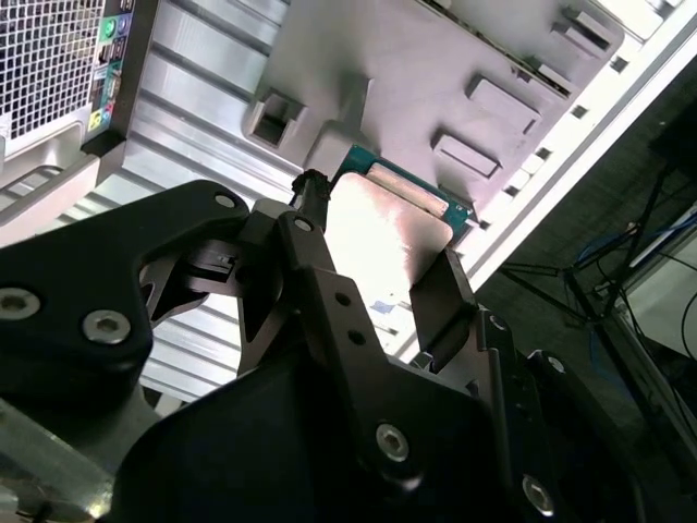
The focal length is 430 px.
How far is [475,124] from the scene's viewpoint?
1.118 feet

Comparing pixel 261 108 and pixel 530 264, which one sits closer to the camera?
pixel 261 108

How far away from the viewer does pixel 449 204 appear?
0.144 m

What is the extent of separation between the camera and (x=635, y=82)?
0.321 metres

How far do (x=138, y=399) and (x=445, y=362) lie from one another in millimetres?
85

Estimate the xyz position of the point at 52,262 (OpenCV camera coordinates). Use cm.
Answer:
(-4.8, 0.1, 6.9)

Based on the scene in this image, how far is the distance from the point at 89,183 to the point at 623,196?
1372 millimetres

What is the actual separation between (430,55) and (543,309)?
54.04 inches

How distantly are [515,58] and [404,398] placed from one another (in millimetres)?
300

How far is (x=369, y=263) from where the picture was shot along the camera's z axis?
153mm

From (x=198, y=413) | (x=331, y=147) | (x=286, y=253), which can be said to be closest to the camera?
(x=198, y=413)

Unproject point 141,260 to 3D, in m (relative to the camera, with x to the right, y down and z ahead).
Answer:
(-0.038, 0.001, 0.079)

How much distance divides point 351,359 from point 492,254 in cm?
37.0

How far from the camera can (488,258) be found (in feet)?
1.377

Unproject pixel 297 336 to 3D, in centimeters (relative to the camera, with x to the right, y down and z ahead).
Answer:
(-1.1, 1.7, 9.3)

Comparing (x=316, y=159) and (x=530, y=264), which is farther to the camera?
(x=530, y=264)

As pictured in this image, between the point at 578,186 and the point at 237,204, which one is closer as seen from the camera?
the point at 237,204

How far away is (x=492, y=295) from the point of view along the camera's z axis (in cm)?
146.7

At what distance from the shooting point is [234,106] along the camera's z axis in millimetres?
353

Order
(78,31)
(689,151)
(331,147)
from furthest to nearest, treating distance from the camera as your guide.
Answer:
(689,151)
(78,31)
(331,147)

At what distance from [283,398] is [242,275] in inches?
1.82

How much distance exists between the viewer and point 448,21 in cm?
30.2

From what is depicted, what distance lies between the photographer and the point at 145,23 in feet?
1.002
